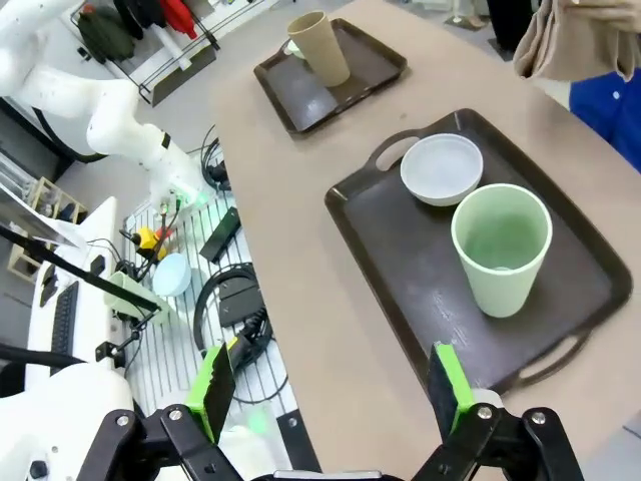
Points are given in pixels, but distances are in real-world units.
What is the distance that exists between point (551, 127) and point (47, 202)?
145.68 inches

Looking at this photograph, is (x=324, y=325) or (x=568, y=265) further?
(x=324, y=325)

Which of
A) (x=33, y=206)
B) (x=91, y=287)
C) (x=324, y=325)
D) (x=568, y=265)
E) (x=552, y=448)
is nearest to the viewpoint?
(x=552, y=448)

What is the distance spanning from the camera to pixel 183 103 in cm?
313.4

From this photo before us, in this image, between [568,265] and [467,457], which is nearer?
[467,457]

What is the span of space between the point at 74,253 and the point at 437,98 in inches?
44.87

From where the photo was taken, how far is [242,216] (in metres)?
0.670

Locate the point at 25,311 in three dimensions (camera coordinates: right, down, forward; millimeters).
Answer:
(-2438, 510, 2214)

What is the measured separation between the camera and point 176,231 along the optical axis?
98.4cm

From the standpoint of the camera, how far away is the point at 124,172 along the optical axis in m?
3.027

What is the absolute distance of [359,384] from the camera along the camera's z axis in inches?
17.17

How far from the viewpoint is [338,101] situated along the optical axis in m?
0.710

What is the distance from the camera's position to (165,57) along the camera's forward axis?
353.5cm

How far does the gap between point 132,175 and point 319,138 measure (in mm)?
2839

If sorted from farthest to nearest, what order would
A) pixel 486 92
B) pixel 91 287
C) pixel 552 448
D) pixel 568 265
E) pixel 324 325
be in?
pixel 91 287 > pixel 486 92 > pixel 324 325 > pixel 568 265 > pixel 552 448

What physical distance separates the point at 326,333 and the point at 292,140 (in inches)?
16.10

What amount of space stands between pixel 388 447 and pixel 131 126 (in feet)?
2.813

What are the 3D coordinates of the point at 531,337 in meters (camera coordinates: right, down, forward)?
(0.240, 0.103, 0.366)

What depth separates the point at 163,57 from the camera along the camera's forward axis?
3526 mm

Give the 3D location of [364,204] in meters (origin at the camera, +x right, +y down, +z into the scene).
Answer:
(0.061, -0.068, 0.559)

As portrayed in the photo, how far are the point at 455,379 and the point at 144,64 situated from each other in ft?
14.920

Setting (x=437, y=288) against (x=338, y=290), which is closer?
(x=437, y=288)

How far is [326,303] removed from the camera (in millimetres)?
512
